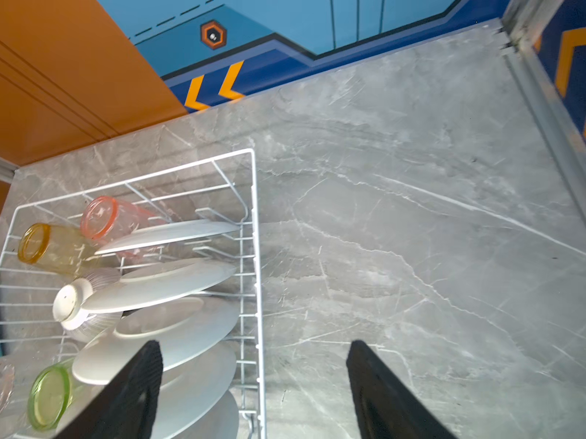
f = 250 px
How far apart sideways are the gripper tips and the plate @ x=160, y=282, and in what direction, in millimeters? Tell me briefly.

Something like 98 mm left.

What is the depth value of the plate @ x=160, y=282, in millimeters? Tell me briefly.

254 mm or so.

